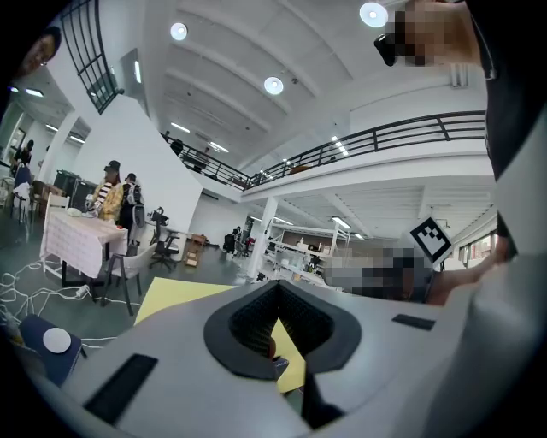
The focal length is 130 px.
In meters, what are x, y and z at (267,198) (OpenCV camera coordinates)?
(-0.255, -0.564, 4.028)

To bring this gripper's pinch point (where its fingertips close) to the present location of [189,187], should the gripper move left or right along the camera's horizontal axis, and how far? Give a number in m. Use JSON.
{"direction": "left", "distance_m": 2.378}

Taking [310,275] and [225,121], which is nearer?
[310,275]

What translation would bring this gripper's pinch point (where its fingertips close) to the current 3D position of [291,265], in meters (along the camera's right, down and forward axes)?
(0.361, 1.048, 2.620)

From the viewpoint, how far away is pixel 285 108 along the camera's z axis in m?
4.465

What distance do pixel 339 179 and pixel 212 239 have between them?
6086 mm

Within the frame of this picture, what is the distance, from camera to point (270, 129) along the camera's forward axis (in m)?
5.801

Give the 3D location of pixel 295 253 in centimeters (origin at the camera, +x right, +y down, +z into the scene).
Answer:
(44.8, 84.3, 278.8)

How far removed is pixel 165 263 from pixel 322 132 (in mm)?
6932

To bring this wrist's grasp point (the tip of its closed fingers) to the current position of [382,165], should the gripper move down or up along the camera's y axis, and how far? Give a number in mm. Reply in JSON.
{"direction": "up", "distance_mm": 817}

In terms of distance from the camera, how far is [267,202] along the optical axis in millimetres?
3775

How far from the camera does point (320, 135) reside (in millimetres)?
5079

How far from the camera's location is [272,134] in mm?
5571

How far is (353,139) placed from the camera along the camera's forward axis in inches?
93.47

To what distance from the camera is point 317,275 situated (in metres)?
2.267

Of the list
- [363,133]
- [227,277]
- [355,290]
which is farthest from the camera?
[227,277]

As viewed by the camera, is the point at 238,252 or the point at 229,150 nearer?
the point at 238,252

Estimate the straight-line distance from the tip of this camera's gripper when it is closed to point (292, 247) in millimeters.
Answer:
2671

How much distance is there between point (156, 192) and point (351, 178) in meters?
4.342

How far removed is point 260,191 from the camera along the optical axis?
4.387 metres

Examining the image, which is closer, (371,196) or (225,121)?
(371,196)

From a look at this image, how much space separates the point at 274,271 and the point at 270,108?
250.37 inches

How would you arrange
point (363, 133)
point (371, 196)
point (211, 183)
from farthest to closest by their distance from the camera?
1. point (211, 183)
2. point (371, 196)
3. point (363, 133)

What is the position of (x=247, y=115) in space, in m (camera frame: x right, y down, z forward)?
(-1.277, -4.649, 4.988)

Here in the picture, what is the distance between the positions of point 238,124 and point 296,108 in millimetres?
3065

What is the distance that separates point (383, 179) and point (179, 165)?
4472mm

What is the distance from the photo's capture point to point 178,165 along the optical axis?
288.5 centimetres
